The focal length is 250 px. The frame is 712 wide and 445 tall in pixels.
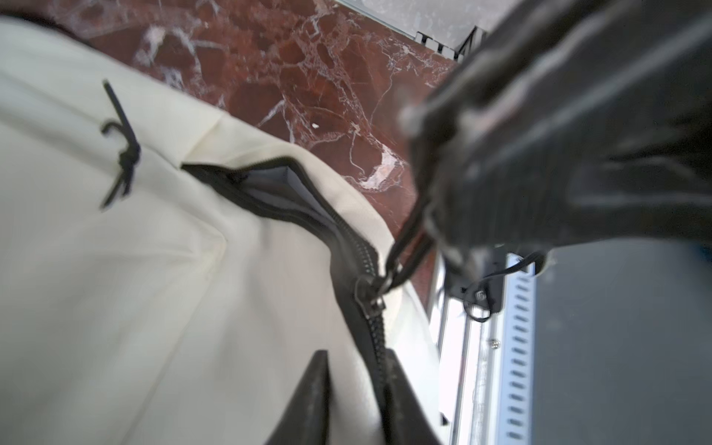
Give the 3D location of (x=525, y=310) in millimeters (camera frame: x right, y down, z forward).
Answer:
(205, 100, 298)

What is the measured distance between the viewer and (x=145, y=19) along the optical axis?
11.09 inches

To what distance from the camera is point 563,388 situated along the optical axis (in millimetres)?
284

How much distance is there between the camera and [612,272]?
0.345m

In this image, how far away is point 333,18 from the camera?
35.1cm

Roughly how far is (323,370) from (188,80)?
12.68 inches

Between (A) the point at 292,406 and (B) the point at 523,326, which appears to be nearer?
(A) the point at 292,406

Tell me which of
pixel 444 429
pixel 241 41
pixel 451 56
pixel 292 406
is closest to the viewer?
pixel 292 406

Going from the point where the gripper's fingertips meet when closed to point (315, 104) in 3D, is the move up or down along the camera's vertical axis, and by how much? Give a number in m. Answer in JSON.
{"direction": "up", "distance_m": 0.185}

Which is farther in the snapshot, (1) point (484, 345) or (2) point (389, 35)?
(2) point (389, 35)

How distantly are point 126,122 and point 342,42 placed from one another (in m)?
0.270

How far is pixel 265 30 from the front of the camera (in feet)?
1.042

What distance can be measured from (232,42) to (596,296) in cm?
55.4

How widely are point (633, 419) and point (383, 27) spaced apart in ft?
1.878

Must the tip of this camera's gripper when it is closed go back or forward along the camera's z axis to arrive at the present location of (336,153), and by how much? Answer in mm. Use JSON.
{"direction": "forward", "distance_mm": 200}

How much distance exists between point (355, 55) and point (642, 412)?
55.4 centimetres

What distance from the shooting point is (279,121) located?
288mm

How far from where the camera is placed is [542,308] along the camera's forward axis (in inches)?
11.97

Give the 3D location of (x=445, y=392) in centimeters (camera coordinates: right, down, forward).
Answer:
(9.3, 16.3, 25.3)

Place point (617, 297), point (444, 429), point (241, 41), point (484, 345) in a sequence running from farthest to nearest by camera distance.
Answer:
1. point (617, 297)
2. point (241, 41)
3. point (484, 345)
4. point (444, 429)

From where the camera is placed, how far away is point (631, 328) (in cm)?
32.8

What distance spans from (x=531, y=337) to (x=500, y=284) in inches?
2.72

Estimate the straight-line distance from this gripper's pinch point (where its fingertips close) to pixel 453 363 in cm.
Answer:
21.7

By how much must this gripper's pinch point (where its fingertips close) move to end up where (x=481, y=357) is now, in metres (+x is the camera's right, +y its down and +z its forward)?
(0.138, 0.088, 0.175)

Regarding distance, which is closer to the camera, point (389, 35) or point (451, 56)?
point (389, 35)

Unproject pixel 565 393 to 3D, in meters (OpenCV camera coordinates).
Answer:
(0.240, 0.183, 0.282)

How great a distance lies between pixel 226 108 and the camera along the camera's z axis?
27.7 cm
